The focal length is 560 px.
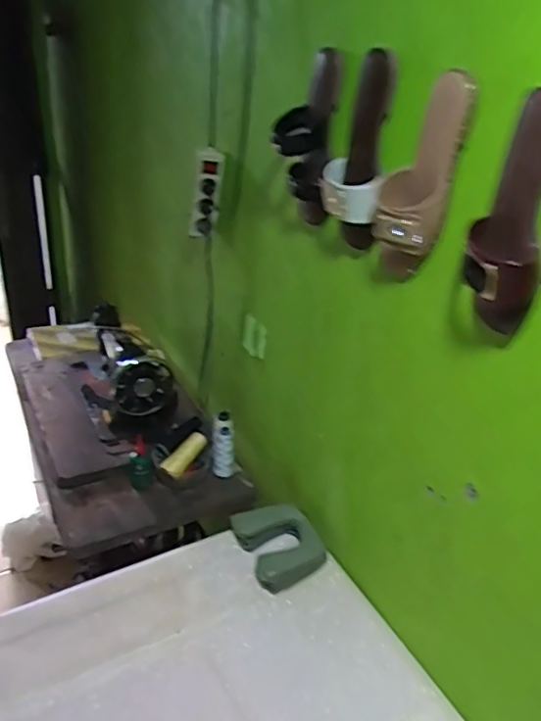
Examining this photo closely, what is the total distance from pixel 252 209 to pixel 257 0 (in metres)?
0.34

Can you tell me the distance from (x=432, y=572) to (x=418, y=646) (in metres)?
0.15

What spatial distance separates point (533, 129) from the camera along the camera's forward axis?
0.52m

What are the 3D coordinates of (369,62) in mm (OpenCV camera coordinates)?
(123, -369, 695)

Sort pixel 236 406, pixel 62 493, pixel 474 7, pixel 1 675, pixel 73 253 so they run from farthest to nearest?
1. pixel 73 253
2. pixel 236 406
3. pixel 62 493
4. pixel 1 675
5. pixel 474 7

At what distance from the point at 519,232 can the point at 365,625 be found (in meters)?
0.68

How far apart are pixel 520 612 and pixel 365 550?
12.14 inches

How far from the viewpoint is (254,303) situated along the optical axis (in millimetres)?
1221

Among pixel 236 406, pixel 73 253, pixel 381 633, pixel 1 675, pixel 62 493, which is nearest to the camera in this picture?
pixel 1 675

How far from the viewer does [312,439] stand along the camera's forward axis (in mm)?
1091

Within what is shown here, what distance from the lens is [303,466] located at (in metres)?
1.14

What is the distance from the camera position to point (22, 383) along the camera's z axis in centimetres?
142.4

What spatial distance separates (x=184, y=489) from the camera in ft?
3.82

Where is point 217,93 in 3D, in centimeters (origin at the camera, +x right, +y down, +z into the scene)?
(-9.7, -48.3, 101.5)

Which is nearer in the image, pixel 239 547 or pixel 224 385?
pixel 239 547

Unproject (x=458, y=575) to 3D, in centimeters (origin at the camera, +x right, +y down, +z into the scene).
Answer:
(25.6, 29.3, 76.5)

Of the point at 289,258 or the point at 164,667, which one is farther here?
the point at 289,258

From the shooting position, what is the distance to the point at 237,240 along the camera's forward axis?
1.17m

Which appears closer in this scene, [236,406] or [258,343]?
[258,343]

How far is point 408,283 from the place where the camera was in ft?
2.44

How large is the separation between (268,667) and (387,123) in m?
0.79

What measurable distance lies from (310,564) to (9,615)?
493mm

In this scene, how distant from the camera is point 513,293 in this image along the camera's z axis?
58.3cm
